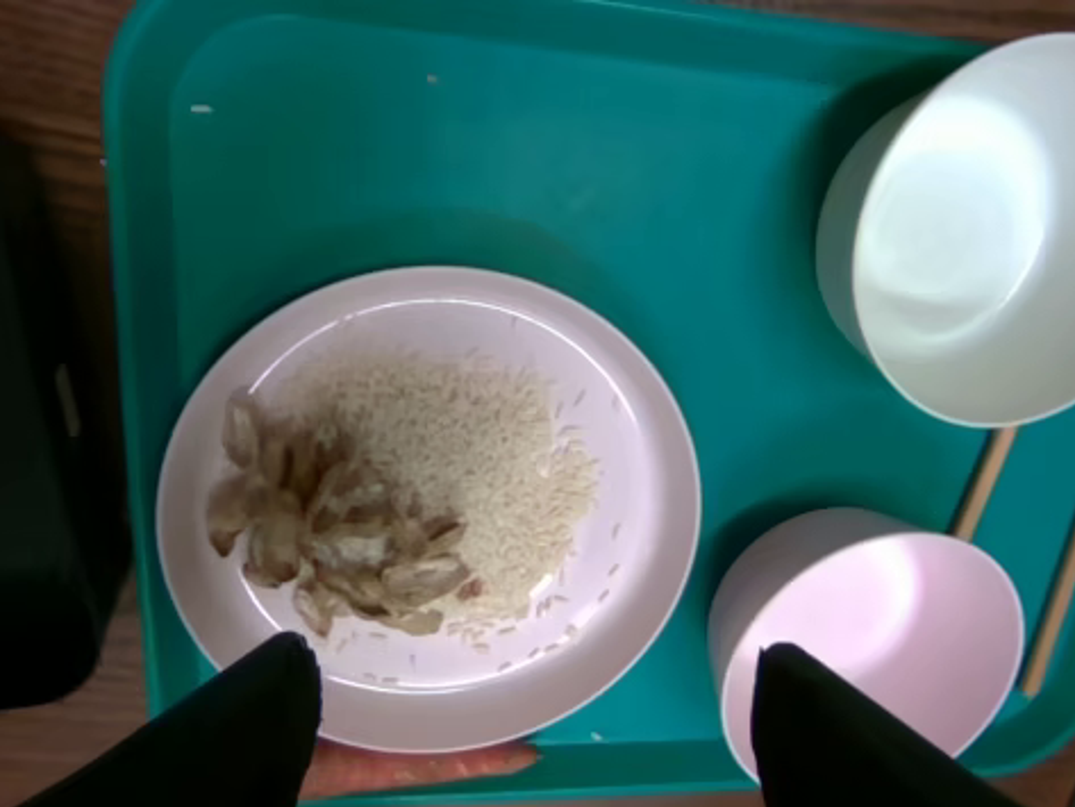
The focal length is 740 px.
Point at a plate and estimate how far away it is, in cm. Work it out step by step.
Position in the image: (428, 694)
Opposite edges: (213, 365), (647, 645)
Size in pixels = √((647 − 213)² + (645 − 365)²) = 516 px
True size ≈ 18.5 cm
Distance from the camera = focal length × true size / size in pixels = 740 × 18.5 / 516 = 26.5 cm
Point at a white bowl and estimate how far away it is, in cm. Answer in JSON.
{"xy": [1014, 212], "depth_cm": 26.7}
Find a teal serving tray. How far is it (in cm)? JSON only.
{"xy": [589, 146], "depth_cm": 24.2}
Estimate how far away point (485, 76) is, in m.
0.231
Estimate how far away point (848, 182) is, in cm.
23.5
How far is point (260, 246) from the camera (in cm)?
23.7
